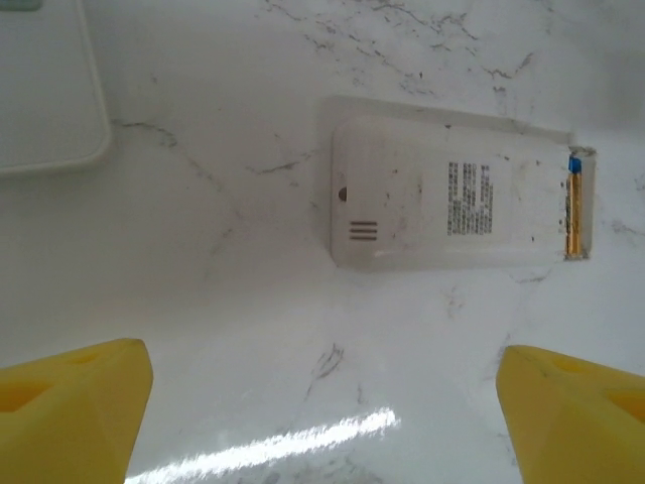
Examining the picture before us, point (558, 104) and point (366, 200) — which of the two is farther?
point (558, 104)

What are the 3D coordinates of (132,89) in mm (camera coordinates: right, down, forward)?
(-55, -44, 115)

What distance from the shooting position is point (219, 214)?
0.126 m

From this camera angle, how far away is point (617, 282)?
0.204 metres

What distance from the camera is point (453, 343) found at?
164 mm

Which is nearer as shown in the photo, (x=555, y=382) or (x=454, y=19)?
(x=555, y=382)

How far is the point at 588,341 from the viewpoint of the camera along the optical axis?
19.7cm

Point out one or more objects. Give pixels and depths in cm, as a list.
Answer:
- seated battery (574, 214): 16.7 cm

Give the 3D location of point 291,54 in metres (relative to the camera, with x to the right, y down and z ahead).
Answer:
(-0.010, -0.063, 0.133)

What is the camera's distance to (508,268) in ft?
0.571

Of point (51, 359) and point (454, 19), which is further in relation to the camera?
point (454, 19)

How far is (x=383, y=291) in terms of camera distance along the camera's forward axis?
0.150 meters

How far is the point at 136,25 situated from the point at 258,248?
0.075 metres

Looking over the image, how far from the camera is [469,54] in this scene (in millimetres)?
161

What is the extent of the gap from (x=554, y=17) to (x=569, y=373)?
0.577ft

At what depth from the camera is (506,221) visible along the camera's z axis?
5.85 inches

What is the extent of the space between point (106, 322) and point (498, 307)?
15.2cm

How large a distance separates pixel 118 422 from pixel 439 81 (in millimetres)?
155
